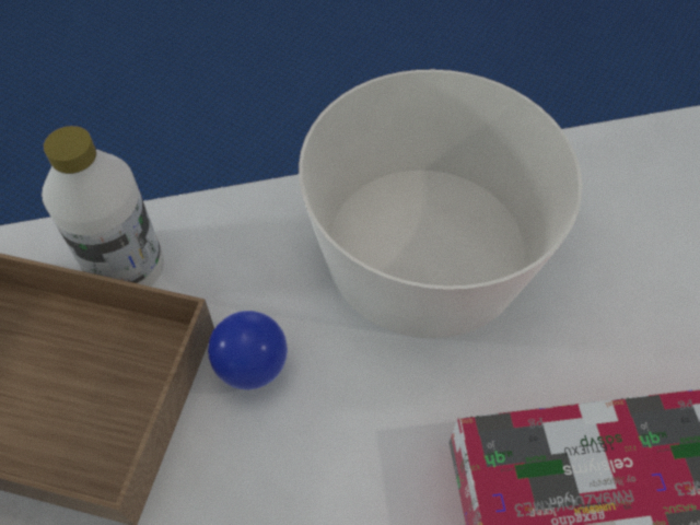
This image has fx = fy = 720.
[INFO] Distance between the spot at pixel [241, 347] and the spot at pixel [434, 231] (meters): 0.202
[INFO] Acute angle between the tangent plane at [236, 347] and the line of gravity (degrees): 66
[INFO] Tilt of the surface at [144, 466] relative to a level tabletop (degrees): 90
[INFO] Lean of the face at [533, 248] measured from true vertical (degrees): 10
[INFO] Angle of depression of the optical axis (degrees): 57
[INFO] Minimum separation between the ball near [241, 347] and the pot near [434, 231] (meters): 0.056
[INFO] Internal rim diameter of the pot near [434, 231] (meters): 0.195
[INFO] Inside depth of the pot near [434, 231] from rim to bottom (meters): 0.099
